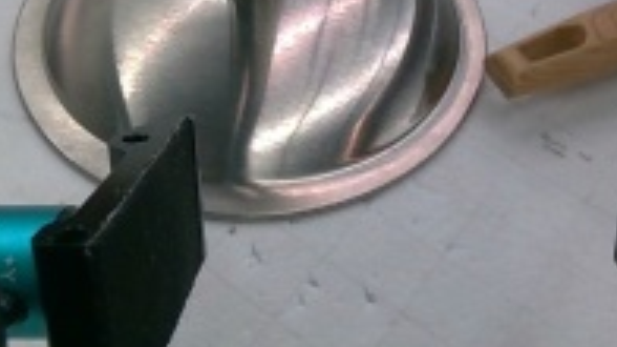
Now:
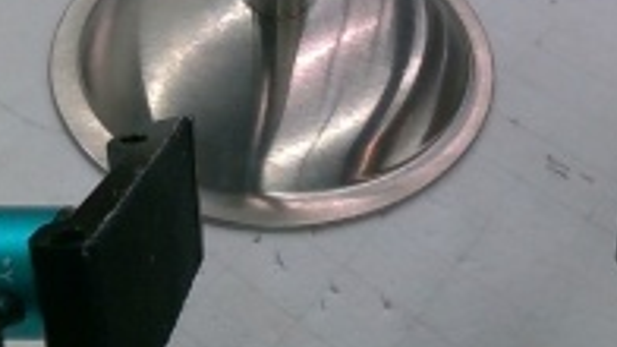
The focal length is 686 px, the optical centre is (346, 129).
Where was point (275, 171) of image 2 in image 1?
[254, 158]
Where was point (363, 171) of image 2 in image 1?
[348, 155]
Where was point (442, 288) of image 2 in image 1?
[429, 279]
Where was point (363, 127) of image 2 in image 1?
[347, 108]
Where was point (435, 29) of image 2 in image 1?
[425, 1]
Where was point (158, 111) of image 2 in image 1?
[130, 97]
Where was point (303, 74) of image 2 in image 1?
[282, 52]
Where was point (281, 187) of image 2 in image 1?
[259, 174]
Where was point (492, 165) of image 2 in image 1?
[484, 145]
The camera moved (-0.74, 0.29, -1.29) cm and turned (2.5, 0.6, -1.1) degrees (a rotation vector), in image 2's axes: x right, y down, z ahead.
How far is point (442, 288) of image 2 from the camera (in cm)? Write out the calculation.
Match in image 1: (429, 279)
Lens distortion: small
Corrected for the turn = (429, 279) rotated by (-2.5, -0.6, 1.1) degrees = (419, 312)
Disparity in y = 312 - 288 = 24 px
Pixels from centre = 312 - 129 = 183 px
Depth = (focal length * move down - pixels from centre * move ahead) / disparity = (686 * 0.29 - 183 * (-1.29)) / 24 = (198.94 - (-236.07)) / 24 = 435.01 / 24 = 18.1 cm
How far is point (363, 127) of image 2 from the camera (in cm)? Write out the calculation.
Match in image 1: (347, 108)
Lens distortion: small
Corrected for the turn = (347, 108) rotated by (-2.5, -0.6, 1.1) degrees = (340, 138)
Disparity in x = 340 - 363 = -23 px
Pixels from centre = 340 - 346 = -6 px
Depth = (focal length * move right - pixels from centre * move ahead) / disparity = (686 * (-0.74) - (-6) * (-1.29)) / (-23) = (-507.64 - 7.74) / (-23) = -515.38 / (-23) = 22.4 cm
